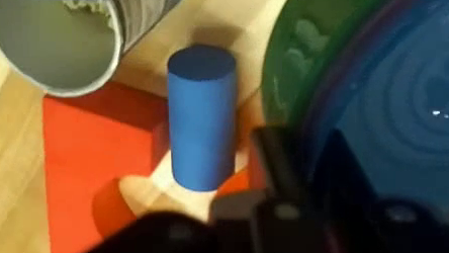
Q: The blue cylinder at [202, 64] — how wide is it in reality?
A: Something like 0.036 m.
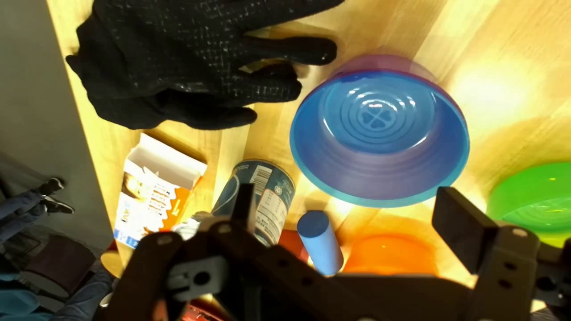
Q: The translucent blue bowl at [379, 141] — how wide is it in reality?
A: Something like 0.117 m.
